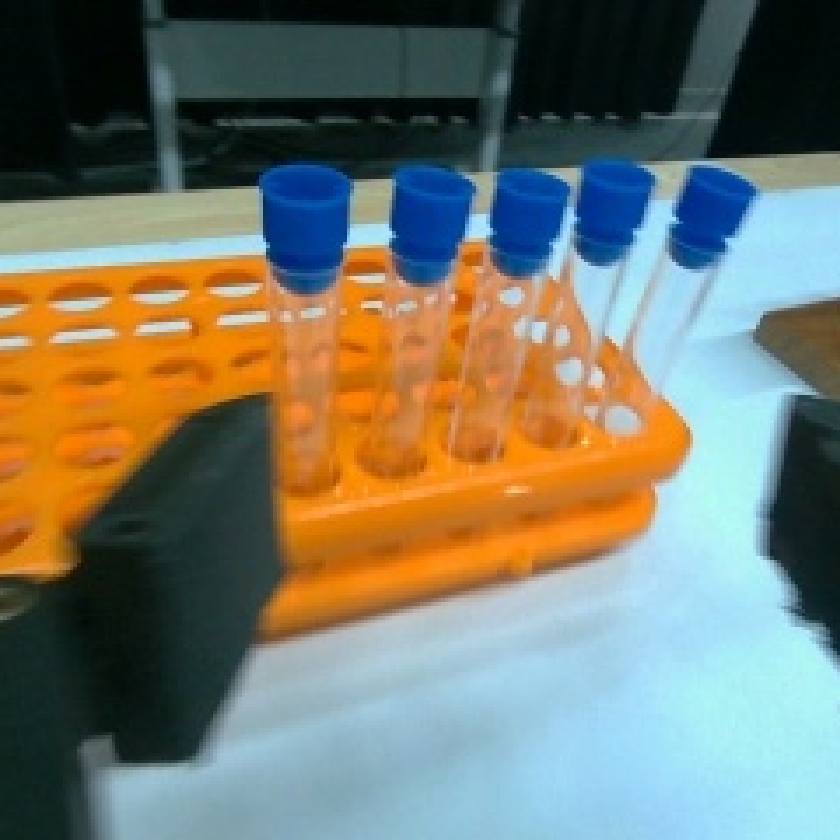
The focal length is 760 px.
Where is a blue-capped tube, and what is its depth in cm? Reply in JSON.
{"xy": [432, 190], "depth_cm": 14.2}
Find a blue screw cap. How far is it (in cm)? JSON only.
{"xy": [530, 201], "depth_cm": 15.4}
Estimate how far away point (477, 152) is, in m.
1.870
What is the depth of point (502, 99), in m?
1.771
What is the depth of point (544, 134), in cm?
238.1
